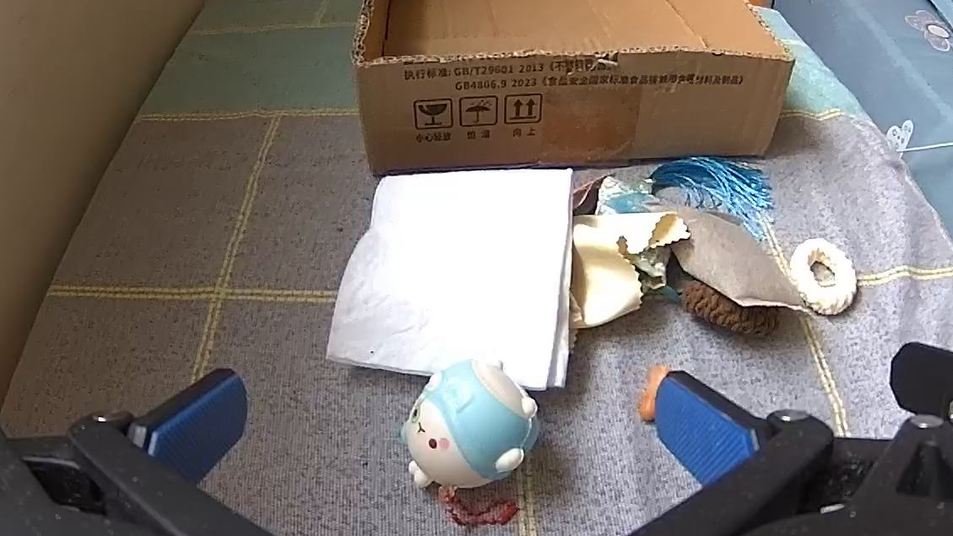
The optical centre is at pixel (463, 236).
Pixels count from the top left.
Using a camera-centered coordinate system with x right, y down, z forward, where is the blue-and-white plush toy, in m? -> (0.007, 0.070, 0.212)
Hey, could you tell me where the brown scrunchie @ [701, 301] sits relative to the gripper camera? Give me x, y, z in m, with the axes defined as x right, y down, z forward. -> (0.115, 0.035, 0.274)
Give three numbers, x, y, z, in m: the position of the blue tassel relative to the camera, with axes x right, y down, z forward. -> (0.160, -0.026, 0.359)
